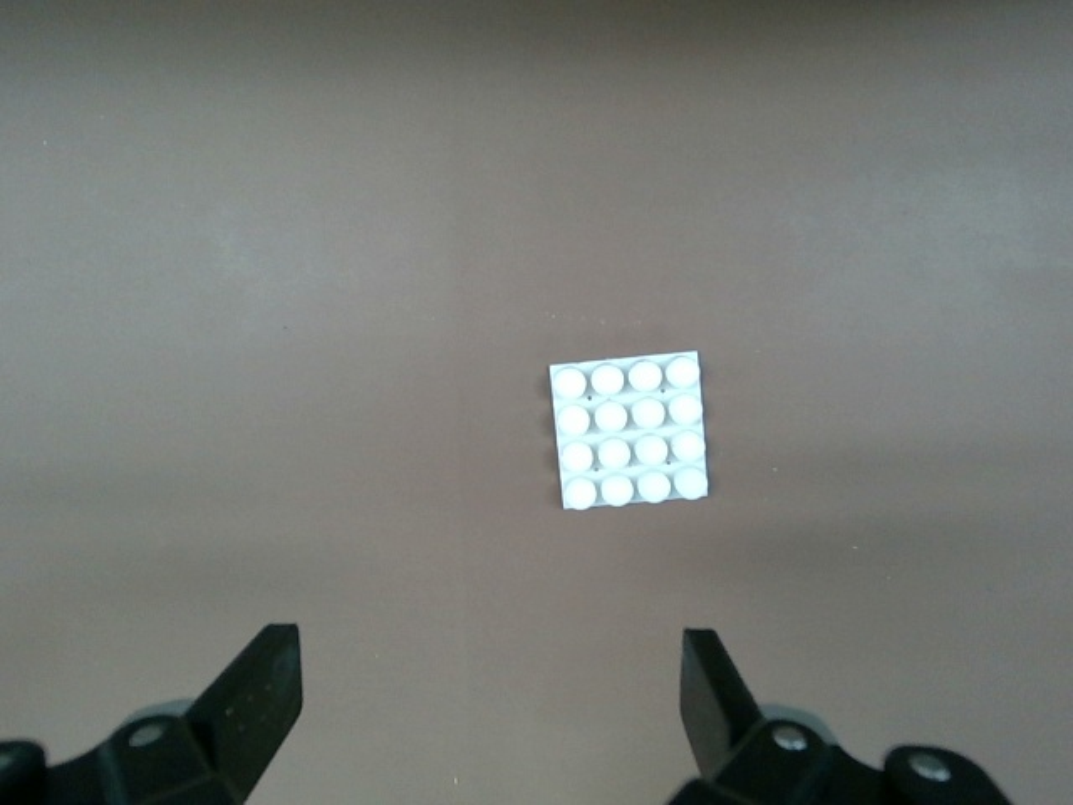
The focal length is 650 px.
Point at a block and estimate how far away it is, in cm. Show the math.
Location: (627, 411)
Endpoints: (557, 437), (704, 424)
Apparent size = √((704 - 557)² + (437 - 424)²) = 148 px
Actual size ≈ 12.7 cm
Distance = focal length × actual size / apparent size = 650 × 12.7 / 148 = 55.8 cm
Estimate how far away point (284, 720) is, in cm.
14.3
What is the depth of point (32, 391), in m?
0.583
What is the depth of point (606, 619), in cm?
58.6
